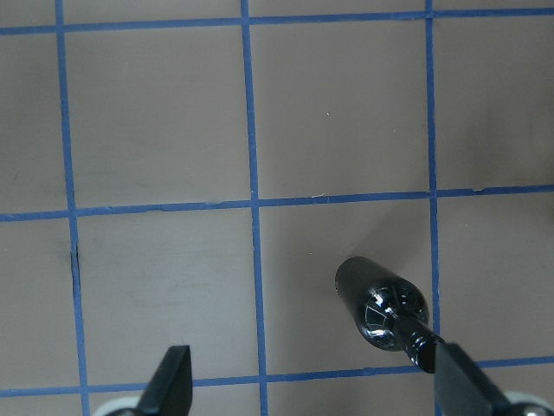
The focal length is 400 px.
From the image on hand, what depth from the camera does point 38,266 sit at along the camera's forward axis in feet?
1.733

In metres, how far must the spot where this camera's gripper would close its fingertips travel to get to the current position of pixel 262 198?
0.382

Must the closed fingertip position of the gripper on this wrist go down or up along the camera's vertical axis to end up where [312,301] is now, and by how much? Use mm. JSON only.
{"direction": "down", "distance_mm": 68}

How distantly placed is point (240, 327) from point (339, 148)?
27.4 cm

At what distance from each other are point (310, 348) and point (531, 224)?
34.6 centimetres

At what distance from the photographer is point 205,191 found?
0.532m

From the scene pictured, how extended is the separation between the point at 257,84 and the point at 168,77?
0.383 feet

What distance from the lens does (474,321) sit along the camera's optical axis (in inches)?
21.63

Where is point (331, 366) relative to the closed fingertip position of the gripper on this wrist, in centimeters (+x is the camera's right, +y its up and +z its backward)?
(5.7, -15.8, -38.5)

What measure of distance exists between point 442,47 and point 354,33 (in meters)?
0.120

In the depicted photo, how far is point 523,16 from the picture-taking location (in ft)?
1.753

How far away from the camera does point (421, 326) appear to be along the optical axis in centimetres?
32.2

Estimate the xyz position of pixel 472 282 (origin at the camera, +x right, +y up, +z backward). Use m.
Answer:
(0.262, -0.102, -0.547)

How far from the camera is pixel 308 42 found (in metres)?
0.528

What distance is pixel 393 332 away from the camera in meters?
0.347

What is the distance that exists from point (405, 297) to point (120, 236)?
1.200 ft

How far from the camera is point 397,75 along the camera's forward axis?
1.748 feet

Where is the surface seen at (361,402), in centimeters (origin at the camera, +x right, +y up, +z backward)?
(11.1, -26.8, -54.9)

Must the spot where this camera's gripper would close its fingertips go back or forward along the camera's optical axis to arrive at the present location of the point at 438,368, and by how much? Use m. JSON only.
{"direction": "back", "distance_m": 0.018}

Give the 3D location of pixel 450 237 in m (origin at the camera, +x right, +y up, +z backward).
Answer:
(0.231, -0.042, -0.544)

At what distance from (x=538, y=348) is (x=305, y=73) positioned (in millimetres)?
497

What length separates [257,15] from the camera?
1.720 feet
